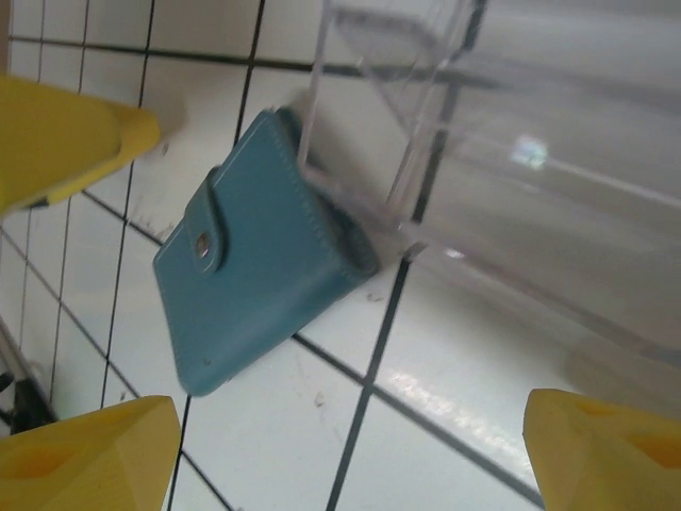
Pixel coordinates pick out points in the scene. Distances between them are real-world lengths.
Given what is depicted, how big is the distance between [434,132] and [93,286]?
0.28m

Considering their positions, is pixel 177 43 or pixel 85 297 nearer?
pixel 177 43

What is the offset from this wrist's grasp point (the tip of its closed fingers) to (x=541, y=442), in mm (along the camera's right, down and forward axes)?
(39, 3, -7)

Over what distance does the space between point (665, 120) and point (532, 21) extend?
4.1cm

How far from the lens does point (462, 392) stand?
0.12m

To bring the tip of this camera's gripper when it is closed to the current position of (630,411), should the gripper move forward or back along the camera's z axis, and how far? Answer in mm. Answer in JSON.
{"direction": "back", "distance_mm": 17}

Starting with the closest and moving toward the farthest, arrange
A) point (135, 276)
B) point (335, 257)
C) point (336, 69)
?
1. point (335, 257)
2. point (336, 69)
3. point (135, 276)

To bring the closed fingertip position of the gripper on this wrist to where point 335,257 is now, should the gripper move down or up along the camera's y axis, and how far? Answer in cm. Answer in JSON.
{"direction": "up", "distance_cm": 3.5}

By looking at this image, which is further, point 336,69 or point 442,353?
point 336,69

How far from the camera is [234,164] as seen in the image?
0.514 ft

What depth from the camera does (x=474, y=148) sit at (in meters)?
0.12

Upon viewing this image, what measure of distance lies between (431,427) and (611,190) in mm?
83

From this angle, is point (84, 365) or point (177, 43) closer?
point (177, 43)

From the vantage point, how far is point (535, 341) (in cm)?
10.9

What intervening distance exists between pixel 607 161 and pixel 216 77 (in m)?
0.17

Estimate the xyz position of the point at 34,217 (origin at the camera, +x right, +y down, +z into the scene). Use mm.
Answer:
(-285, -39, 388)

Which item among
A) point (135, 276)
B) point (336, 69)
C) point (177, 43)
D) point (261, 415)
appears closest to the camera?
point (336, 69)

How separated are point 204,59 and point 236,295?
12.3 centimetres

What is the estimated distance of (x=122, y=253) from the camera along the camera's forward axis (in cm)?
26.6

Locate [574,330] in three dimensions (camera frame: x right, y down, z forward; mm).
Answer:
(58, 17, 103)

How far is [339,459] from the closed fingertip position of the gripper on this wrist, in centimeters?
7.1

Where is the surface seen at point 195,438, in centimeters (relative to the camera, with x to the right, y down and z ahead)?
(-7.5, 9.2, 21.6)

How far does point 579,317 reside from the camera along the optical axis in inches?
3.99

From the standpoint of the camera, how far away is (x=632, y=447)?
0.211ft

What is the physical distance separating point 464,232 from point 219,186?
95 mm

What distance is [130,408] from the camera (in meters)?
0.08

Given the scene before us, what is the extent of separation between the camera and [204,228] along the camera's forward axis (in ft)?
0.53
